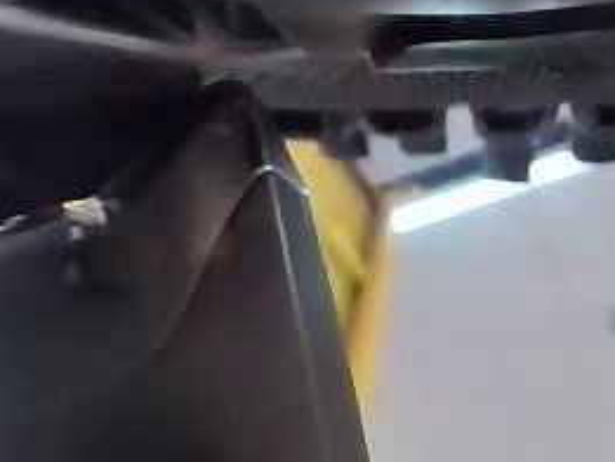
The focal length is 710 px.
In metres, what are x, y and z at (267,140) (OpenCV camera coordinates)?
(-0.004, -0.010, 0.076)

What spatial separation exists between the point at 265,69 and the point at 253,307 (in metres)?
0.024

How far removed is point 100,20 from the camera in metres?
0.065

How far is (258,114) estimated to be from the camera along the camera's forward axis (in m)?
0.076

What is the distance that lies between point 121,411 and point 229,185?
22 millimetres

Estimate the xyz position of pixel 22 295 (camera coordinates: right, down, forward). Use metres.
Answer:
(-0.021, 0.005, 0.056)

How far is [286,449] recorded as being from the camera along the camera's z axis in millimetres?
74

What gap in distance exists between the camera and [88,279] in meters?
0.057

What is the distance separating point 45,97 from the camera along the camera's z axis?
7.0cm

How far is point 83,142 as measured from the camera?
0.230 feet

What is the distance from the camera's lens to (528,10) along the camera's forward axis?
0.195ft

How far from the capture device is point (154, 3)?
2.45 inches

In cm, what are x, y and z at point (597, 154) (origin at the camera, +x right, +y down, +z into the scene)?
(4.0, -1.0, 9.3)

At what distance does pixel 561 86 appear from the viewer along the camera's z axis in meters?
0.073
